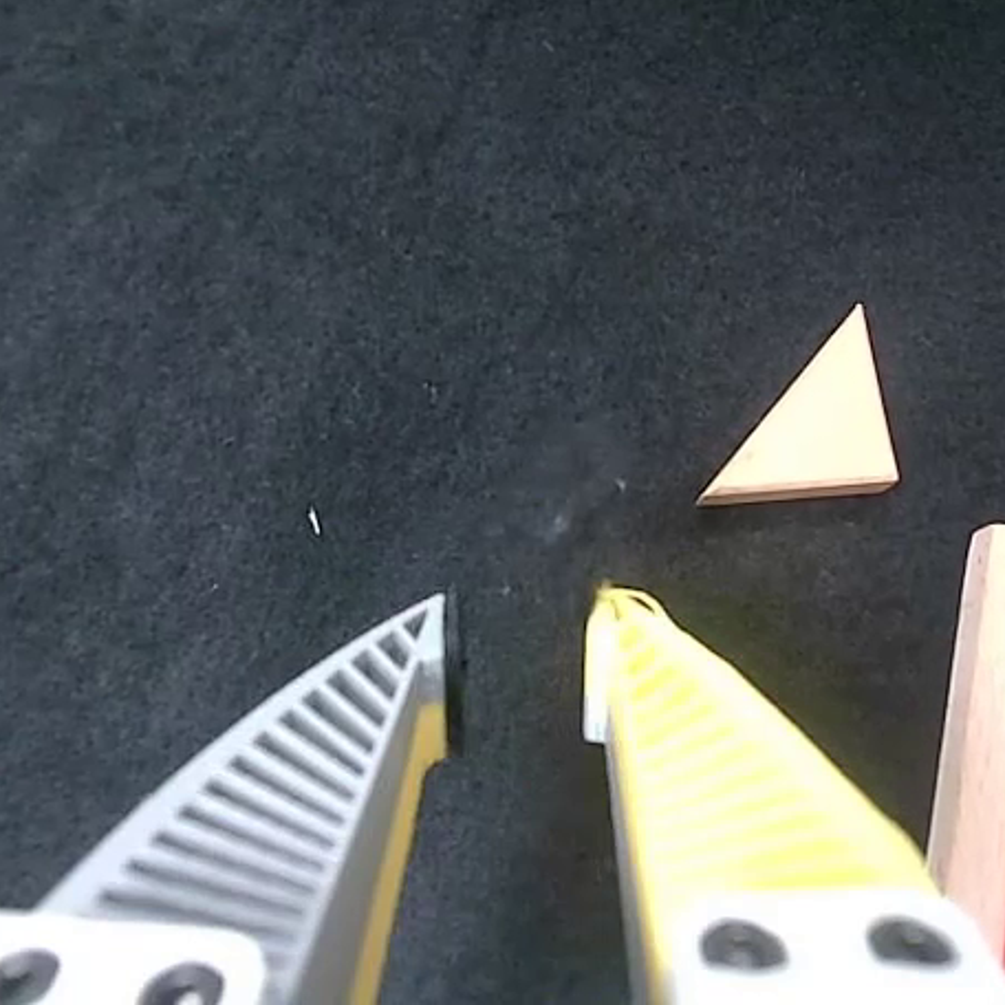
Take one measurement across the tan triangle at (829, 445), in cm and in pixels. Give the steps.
Actual size ≈ 2.4 cm
Edges: (777, 402), (884, 490)
Size in pixels = sqrt((884 - 777)^2 + (490 - 402)^2) = 139 px
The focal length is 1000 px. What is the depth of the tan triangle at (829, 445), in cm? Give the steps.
Depth = focal length * actual size / size in pixels = 1000 * 2.4 / 139 = 17.3 cm
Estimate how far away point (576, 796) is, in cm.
16.3
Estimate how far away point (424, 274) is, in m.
0.188
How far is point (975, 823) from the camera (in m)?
0.159
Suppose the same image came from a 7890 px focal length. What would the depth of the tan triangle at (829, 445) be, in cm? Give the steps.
Depth = focal length * actual size / size in pixels = 7890 * 2.4 / 139 = 136.2 cm
